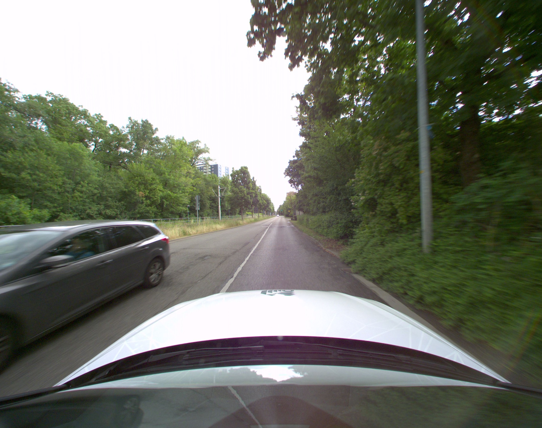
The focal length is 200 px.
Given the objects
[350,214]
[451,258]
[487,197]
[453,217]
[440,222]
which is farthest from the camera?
[350,214]

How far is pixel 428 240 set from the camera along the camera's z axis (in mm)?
3881

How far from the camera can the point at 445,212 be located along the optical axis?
4276mm

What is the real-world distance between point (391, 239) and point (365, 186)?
1627 mm

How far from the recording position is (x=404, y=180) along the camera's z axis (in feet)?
17.7

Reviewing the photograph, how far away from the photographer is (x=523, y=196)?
2.99 m

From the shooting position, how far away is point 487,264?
2.72 meters

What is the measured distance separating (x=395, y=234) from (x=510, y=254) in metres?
2.54

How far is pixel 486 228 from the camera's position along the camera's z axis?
3.06 metres

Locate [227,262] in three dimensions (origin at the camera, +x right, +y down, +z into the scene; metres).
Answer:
(-1.56, 1.61, 6.69)

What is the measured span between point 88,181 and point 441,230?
37008mm

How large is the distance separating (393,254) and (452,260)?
120cm

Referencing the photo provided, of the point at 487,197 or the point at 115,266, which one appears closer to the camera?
the point at 487,197

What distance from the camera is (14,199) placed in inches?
852

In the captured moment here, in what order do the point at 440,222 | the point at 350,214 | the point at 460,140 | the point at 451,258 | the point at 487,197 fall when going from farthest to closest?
the point at 350,214, the point at 460,140, the point at 440,222, the point at 451,258, the point at 487,197

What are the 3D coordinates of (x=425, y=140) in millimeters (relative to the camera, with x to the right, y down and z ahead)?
(2922, -1386, 3931)

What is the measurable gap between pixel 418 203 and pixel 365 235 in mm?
1673

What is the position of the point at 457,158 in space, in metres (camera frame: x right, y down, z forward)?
(4.52, -1.32, 5.01)

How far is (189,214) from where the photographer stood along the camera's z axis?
170 feet

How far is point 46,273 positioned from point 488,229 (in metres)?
6.21

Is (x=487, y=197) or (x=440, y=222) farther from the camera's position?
(x=440, y=222)

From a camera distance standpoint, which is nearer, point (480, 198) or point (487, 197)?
point (487, 197)

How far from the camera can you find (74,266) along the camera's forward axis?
8.91ft
